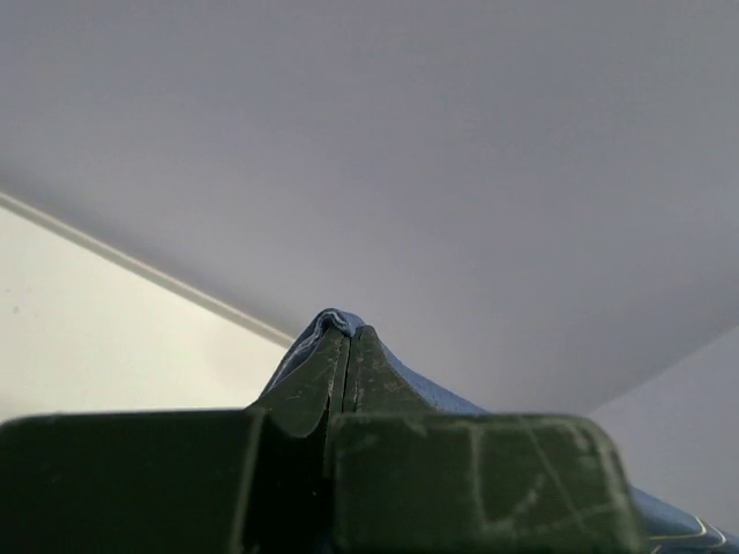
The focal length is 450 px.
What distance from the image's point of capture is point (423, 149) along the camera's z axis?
58.3cm

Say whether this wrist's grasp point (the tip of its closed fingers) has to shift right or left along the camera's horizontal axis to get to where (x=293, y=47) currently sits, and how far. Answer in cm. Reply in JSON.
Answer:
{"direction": "left", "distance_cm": 8.2}

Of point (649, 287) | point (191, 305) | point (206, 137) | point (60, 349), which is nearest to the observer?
point (60, 349)

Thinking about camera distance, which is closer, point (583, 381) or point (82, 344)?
point (82, 344)

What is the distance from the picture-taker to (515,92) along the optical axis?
0.542m

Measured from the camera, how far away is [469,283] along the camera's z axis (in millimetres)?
722

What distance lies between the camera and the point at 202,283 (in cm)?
69.7

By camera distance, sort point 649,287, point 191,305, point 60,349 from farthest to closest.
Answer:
1. point 649,287
2. point 191,305
3. point 60,349

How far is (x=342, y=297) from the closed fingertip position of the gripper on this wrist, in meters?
0.583

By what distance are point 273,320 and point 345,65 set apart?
1.353ft

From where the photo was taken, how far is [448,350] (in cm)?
81.6

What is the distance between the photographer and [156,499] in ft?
0.100

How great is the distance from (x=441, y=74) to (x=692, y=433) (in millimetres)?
742

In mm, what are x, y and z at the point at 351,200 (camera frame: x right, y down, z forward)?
(-29, -115, 624)

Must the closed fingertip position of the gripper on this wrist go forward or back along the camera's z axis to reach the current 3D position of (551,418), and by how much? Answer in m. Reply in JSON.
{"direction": "back", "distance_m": 0.115}

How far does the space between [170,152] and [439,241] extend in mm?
385

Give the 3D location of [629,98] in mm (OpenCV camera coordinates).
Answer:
(316, -227, 550)

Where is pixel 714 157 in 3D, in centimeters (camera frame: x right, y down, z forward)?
(46.1, -17.0, 60.3)

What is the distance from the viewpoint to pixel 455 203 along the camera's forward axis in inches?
24.93

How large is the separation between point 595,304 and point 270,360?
545mm

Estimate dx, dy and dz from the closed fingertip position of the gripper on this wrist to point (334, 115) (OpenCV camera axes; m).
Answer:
(-0.041, -0.221, 0.401)

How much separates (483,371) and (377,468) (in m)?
0.864

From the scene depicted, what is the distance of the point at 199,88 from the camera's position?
20.63 inches

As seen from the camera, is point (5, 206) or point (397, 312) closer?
point (5, 206)

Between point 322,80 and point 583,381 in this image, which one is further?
point 583,381

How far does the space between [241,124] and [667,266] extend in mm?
674

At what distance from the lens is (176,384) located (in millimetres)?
559
